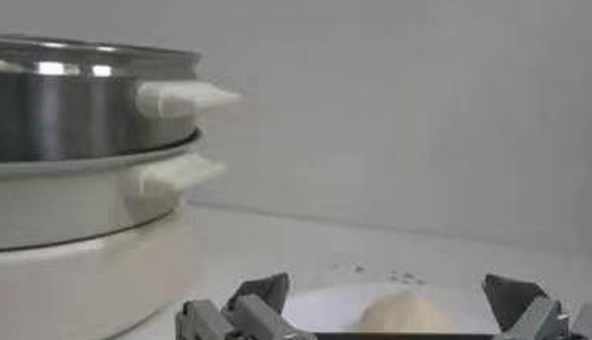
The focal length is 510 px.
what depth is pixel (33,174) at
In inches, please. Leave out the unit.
13.4
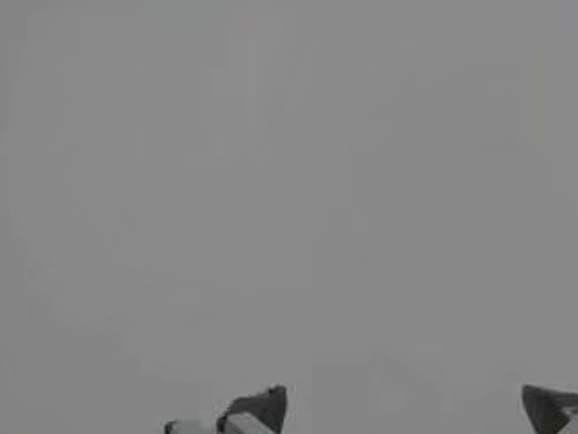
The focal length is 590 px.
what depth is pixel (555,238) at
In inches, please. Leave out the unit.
21.3
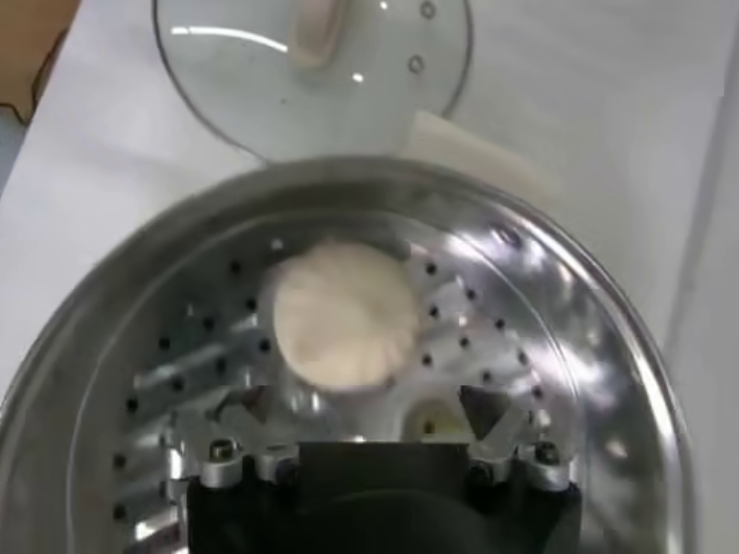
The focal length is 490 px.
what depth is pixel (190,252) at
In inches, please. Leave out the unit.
9.9
